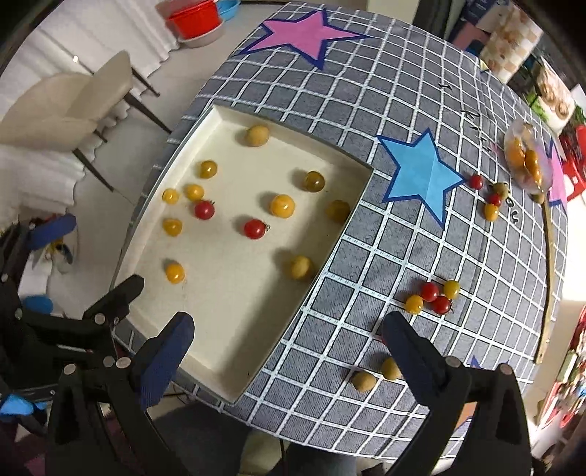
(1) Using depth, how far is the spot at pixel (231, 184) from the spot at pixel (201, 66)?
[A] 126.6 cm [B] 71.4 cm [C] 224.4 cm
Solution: [A] 126.6 cm
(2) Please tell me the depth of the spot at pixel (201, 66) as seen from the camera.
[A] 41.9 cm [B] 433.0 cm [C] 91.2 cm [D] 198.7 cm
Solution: [C] 91.2 cm
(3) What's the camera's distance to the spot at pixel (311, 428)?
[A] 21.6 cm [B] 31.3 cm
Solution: [A] 21.6 cm
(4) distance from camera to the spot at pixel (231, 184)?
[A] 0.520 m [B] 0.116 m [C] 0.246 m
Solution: [C] 0.246 m
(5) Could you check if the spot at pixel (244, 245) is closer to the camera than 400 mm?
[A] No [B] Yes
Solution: [B] Yes
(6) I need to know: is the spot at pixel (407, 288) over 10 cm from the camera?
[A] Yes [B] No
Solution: [A] Yes
